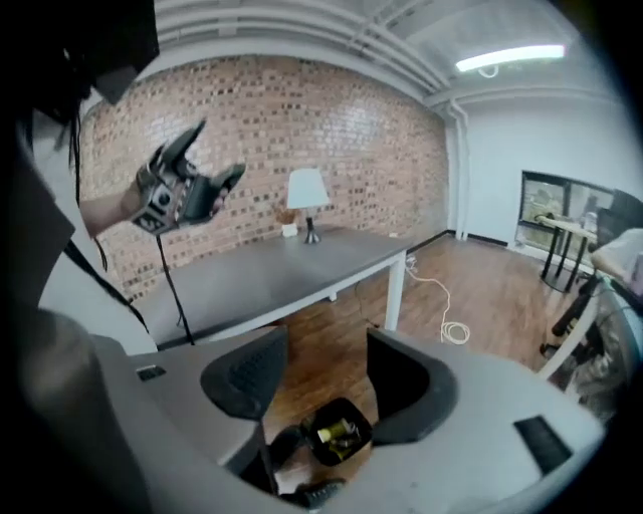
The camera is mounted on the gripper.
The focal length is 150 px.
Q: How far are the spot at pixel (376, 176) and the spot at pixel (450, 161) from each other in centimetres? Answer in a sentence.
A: Going straight from the spot at pixel (376, 176) to the spot at pixel (450, 161) covers 215 cm.
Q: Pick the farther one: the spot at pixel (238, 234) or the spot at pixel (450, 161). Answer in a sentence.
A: From the camera's viewpoint, the farther of the spot at pixel (238, 234) and the spot at pixel (450, 161) is the spot at pixel (450, 161).
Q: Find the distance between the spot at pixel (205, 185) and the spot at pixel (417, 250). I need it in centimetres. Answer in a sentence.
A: A straight line from the spot at pixel (205, 185) to the spot at pixel (417, 250) would be 267 cm long.
